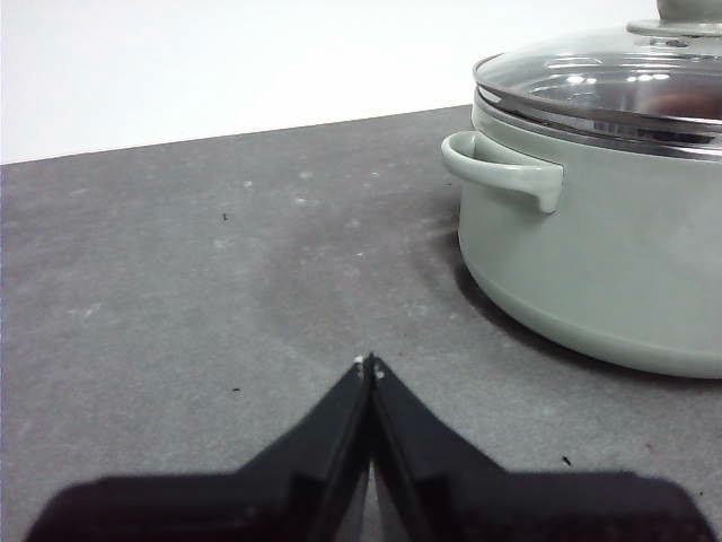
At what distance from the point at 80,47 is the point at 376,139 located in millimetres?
378

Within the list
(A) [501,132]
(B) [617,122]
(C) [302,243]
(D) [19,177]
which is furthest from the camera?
(D) [19,177]

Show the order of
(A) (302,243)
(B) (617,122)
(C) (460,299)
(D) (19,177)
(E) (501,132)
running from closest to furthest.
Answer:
1. (B) (617,122)
2. (E) (501,132)
3. (C) (460,299)
4. (A) (302,243)
5. (D) (19,177)

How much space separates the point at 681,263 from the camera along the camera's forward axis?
0.23 metres

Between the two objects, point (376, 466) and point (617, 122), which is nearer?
point (376, 466)

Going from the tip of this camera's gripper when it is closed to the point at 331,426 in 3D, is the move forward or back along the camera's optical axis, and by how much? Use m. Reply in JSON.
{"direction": "back", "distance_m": 0.039}

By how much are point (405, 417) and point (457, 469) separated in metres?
0.02

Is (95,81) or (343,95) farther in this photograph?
(343,95)

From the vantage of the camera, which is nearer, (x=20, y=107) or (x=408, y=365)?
(x=408, y=365)

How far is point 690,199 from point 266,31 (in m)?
0.60

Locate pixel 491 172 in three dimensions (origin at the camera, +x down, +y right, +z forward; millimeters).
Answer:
(-48, 59, 247)

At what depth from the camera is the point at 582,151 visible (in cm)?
23.5

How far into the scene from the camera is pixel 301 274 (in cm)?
40.1

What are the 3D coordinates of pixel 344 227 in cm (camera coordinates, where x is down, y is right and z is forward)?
(-4.0, -2.3, 46.6)

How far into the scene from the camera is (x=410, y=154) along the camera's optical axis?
0.63 m

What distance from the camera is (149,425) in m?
0.28

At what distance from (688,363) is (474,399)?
0.11 meters

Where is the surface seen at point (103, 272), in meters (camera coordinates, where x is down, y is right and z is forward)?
(0.001, -0.215, 0.417)

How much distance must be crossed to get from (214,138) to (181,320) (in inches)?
16.93

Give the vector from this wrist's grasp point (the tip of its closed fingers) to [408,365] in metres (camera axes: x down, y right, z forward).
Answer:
(0.030, 0.024, 0.175)

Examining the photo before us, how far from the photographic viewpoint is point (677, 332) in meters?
0.25

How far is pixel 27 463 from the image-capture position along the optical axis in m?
0.26

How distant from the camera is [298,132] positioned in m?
0.72

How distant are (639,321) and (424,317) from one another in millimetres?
134

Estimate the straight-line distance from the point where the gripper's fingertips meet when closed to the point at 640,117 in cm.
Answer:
16.6

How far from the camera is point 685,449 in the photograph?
24.8cm

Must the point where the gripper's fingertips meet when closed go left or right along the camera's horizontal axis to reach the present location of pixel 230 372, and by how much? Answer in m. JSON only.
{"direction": "left", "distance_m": 0.084}
